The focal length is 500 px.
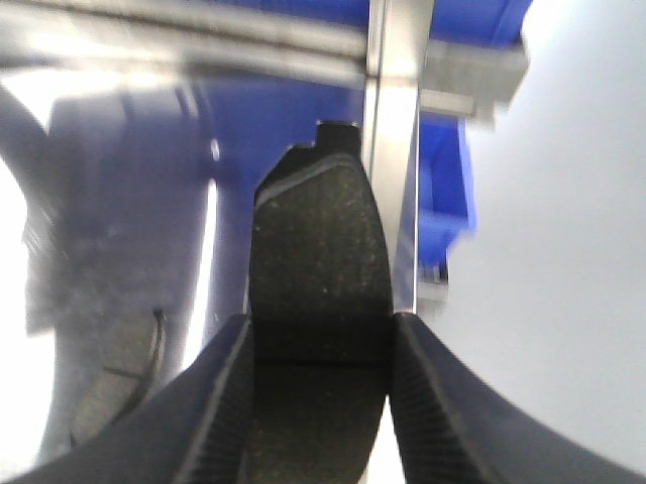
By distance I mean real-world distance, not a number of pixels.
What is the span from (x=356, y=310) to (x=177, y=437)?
0.181ft

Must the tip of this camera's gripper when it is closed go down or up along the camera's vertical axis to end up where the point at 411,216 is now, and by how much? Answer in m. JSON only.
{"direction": "up", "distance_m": 0.038}

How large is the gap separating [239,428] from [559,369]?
1311mm

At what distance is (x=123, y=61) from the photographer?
23.93 inches

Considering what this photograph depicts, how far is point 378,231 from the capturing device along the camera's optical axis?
0.112 metres

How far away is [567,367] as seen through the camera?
1228 millimetres

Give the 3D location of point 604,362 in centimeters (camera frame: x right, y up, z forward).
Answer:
(70.1, -34.3, 124.6)

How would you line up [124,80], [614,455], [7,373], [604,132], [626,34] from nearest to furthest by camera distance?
[7,373] → [124,80] → [614,455] → [604,132] → [626,34]

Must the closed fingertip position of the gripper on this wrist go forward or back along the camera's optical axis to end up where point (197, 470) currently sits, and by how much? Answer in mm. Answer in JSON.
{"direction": "back", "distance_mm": 56}

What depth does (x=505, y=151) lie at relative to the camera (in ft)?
5.545

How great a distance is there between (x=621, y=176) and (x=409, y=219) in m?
1.480

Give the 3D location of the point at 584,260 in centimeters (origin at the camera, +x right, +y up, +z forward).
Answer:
(76.5, -10.4, 145.7)

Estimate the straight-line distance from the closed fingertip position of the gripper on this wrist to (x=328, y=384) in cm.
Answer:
0.9

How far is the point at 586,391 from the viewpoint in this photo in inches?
47.19

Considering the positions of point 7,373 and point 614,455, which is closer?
point 7,373

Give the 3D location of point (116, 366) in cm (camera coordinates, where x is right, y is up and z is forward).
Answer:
(-15.1, -10.4, 36.8)

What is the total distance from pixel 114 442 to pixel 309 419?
0.064 metres

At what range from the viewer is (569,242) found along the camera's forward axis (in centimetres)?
149.3

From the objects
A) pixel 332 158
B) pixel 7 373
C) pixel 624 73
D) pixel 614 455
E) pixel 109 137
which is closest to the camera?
pixel 332 158

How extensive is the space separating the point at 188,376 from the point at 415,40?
1.750 feet

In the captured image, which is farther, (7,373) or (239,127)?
(239,127)

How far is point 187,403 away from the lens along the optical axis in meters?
0.078

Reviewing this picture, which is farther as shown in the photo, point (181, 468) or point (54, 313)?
point (54, 313)

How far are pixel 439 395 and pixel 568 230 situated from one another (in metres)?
1.608

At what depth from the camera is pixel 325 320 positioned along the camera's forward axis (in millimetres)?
116

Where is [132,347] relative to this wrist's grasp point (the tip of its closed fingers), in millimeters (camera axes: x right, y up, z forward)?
(-143, -62, 257)

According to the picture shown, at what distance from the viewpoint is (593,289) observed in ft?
4.577
